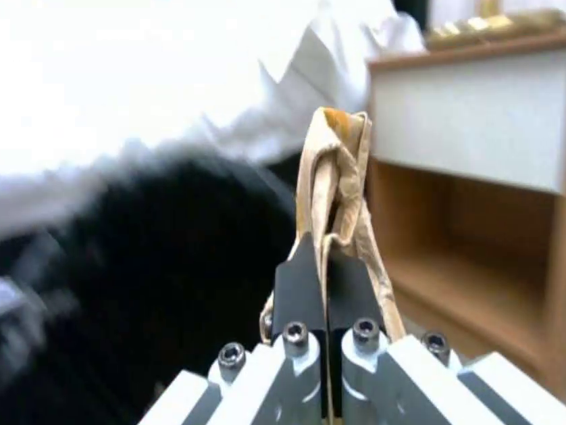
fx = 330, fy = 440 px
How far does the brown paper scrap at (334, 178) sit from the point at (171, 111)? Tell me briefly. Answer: My estimate is 19.1 in.
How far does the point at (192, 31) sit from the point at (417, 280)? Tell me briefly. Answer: My estimate is 23.9 in.
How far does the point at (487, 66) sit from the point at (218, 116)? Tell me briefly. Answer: My estimate is 17.2 in.
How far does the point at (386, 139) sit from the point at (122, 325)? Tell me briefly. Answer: My estimate is 22.9 in.
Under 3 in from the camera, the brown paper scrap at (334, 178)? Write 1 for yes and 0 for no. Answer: 0
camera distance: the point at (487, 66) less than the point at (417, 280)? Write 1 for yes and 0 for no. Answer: 1
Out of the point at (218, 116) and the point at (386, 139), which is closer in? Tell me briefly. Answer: The point at (218, 116) is the nearer one.
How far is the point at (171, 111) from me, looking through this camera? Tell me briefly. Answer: Depth: 21.8 in.
